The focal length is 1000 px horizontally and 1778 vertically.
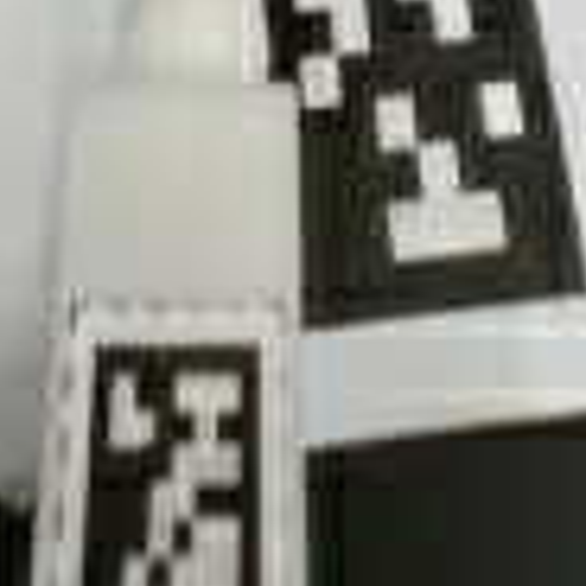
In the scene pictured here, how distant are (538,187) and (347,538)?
0.155 feet

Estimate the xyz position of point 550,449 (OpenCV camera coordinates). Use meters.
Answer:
(0.038, 0.013, 0.151)

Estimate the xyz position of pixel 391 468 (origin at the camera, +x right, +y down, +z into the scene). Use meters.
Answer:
(0.014, 0.014, 0.149)

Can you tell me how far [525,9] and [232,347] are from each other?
80 millimetres

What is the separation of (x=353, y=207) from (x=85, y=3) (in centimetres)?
5.2

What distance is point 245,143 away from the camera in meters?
0.130

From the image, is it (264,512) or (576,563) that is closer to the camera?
(264,512)

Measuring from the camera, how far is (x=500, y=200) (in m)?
0.164

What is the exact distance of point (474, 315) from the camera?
15.7 centimetres

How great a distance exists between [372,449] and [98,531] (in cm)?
5.0

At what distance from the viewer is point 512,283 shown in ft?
0.522

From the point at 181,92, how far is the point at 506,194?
0.059 meters

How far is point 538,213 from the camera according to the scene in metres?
0.164

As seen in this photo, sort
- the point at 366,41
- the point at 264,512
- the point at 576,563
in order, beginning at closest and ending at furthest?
the point at 264,512
the point at 576,563
the point at 366,41

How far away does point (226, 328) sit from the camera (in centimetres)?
12.2

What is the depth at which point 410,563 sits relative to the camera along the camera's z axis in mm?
145

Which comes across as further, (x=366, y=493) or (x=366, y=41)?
(x=366, y=41)

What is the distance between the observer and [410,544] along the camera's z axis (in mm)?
146

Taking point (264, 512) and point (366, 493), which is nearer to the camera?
point (264, 512)

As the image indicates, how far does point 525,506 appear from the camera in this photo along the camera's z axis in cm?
14.9

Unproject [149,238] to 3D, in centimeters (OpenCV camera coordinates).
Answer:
(-1.8, -0.4, 12.5)

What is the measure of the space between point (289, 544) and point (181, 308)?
2.1cm

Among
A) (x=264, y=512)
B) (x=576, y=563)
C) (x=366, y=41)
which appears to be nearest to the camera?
(x=264, y=512)
